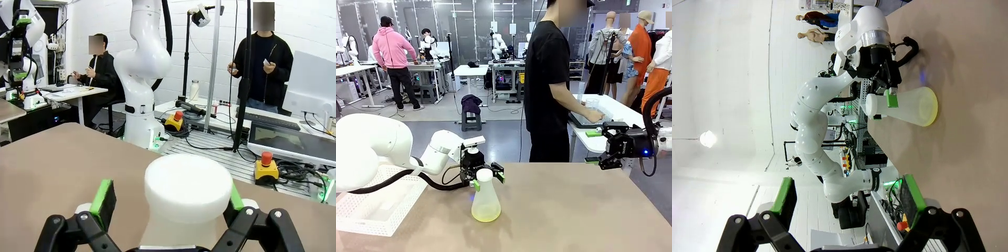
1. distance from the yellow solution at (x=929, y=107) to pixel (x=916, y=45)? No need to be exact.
19 cm
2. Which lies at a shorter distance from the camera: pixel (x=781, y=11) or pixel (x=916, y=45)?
Pixel (x=916, y=45)
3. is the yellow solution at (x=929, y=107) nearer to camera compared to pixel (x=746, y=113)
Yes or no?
Yes
